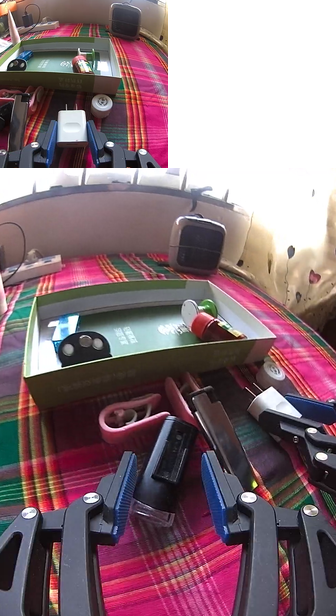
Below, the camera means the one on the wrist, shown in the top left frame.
Q: Work out how far the white round jar @ (101, 105) is from the camera's viewpoint. In centimetres, please.
A: 13.1 cm
Q: What's the distance from my viewpoint to the white tube @ (13, 28), in centimetres?
A: 29.0 cm
Q: Would you mind estimating how wide the white round jar @ (101, 105) is, in centimetres?
A: 2.6 cm
